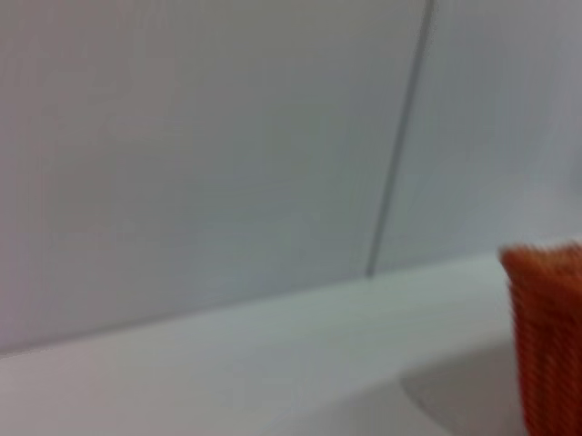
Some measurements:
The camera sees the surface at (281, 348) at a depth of 35.9 cm.
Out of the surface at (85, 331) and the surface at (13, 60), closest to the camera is the surface at (13, 60).
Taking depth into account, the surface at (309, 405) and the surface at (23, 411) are 14.8 cm apart.
